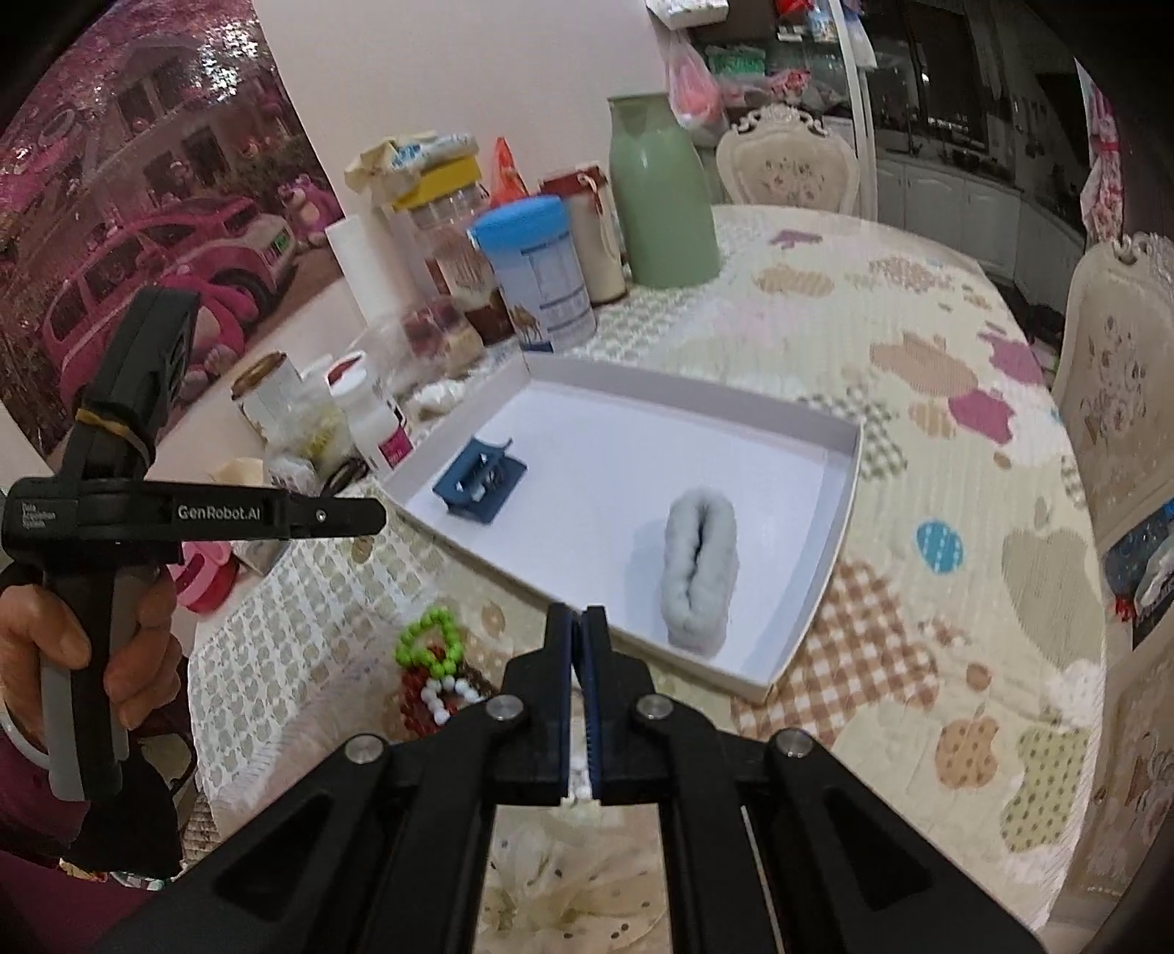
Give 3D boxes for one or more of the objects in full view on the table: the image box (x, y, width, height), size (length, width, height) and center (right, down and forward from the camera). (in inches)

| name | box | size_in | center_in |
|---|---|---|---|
| green bead bracelet | [395, 607, 69, 71] | [2.2, 1.8, 0.8] | [-4.1, 4.4, 10.5] |

